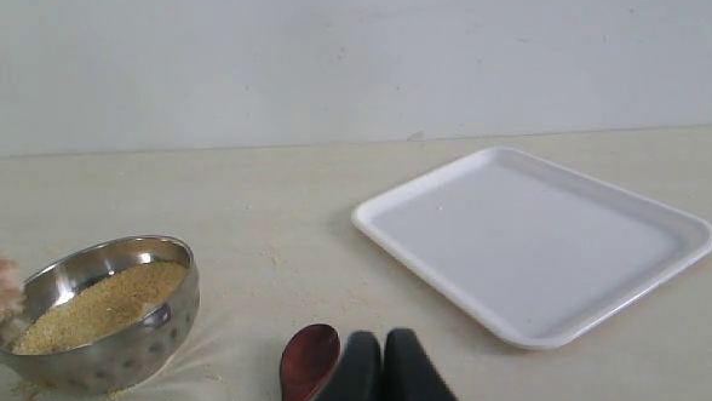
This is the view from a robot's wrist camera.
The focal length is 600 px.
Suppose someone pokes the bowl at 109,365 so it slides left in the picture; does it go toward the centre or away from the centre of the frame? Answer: away from the centre
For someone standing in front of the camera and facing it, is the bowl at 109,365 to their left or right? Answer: right
